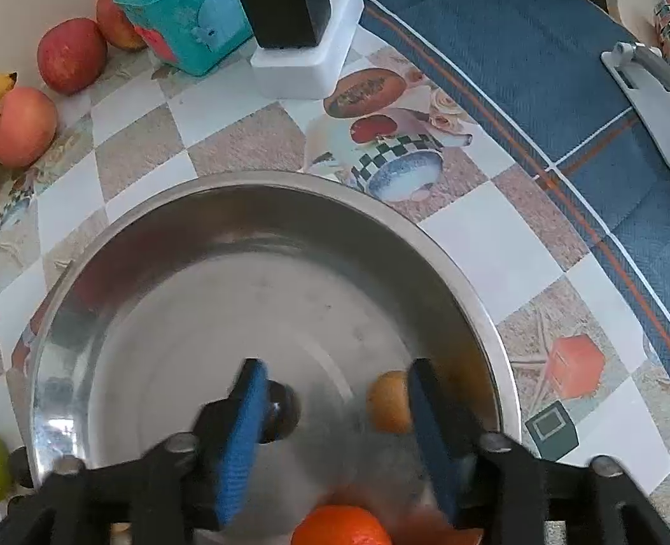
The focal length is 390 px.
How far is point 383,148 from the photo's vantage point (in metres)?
0.203

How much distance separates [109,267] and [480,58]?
257 mm

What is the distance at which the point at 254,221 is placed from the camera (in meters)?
0.183

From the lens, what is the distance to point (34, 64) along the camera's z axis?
0.288 meters

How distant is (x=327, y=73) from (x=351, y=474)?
21.3cm

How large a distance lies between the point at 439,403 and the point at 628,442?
0.128 m

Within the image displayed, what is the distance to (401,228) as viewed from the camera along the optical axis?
0.151 meters

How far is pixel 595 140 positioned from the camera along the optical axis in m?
0.186

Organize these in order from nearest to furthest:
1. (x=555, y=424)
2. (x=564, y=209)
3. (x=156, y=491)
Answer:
(x=156, y=491), (x=555, y=424), (x=564, y=209)

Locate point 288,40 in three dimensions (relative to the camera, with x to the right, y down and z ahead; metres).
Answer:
(-0.027, -0.135, 0.198)

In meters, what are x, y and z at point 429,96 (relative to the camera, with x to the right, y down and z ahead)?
(0.056, -0.105, 0.212)

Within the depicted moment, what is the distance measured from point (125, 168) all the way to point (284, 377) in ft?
0.582

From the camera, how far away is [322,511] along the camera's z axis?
133 mm

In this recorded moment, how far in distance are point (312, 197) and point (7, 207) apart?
0.290 meters

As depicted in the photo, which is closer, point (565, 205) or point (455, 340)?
point (455, 340)

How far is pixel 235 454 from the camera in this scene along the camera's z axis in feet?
0.262

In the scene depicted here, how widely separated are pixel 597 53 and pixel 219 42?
11.11 inches

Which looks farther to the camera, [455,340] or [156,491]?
[455,340]

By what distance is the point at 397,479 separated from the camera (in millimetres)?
149

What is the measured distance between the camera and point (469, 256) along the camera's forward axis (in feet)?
0.579

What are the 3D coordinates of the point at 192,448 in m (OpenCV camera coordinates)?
(-0.030, 0.038, 0.073)

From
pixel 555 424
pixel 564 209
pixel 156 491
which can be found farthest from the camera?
pixel 564 209

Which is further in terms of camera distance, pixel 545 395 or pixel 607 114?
pixel 607 114
